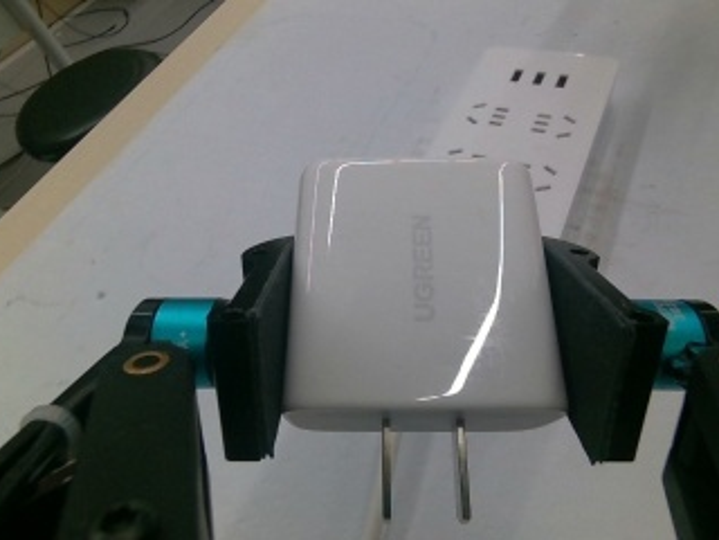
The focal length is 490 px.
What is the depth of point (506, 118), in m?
0.293
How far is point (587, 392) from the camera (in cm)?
8.0
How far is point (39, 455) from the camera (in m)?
0.062
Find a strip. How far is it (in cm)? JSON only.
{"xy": [522, 111], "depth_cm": 29.4}
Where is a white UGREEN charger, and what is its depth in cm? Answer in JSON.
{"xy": [416, 298], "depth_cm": 9.1}
